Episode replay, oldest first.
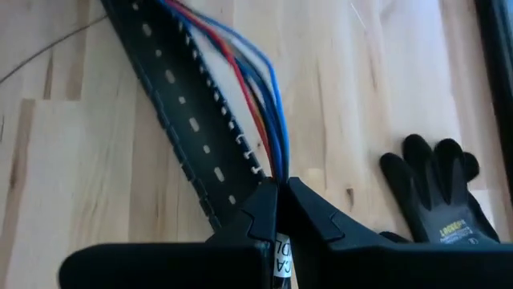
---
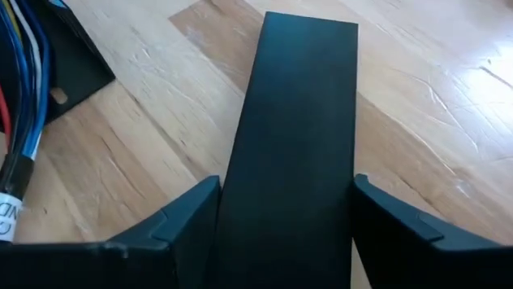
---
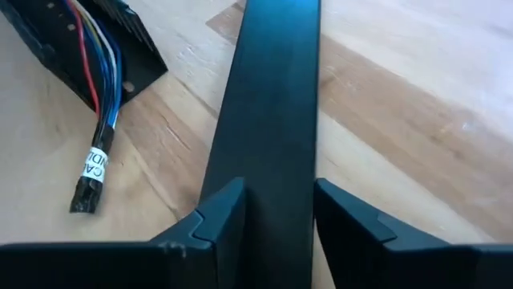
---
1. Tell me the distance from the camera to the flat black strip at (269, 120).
About 0.131 m
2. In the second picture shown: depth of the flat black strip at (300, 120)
About 0.106 m
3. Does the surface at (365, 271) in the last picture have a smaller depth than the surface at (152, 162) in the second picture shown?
Yes
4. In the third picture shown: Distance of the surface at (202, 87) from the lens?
About 0.162 m
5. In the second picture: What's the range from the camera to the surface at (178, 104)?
About 0.109 m
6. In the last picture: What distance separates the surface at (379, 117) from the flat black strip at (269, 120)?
About 0.056 m
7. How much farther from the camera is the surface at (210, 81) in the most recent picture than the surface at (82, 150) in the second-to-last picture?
0.063 m
